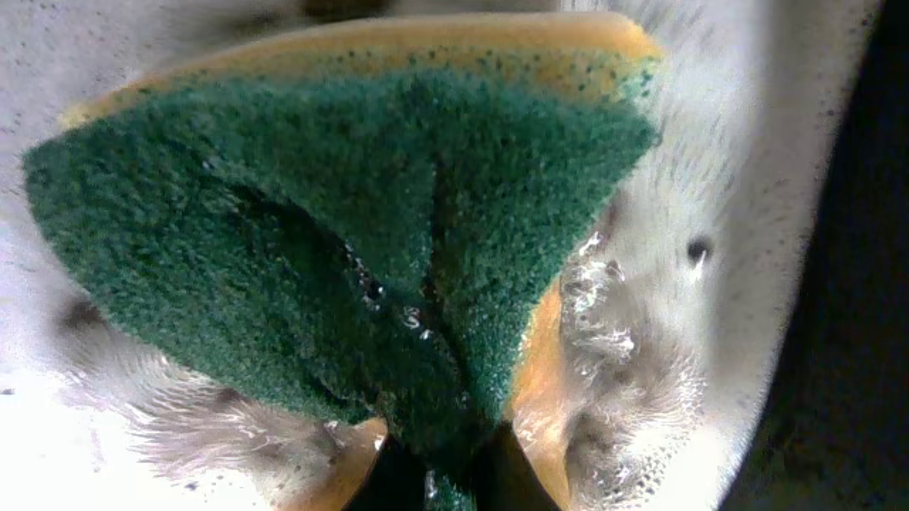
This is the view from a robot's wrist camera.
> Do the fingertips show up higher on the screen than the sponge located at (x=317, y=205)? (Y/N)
N
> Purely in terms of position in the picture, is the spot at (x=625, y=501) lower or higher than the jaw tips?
Lower
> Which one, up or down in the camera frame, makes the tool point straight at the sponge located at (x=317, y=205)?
Up
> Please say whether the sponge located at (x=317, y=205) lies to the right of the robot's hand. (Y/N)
N
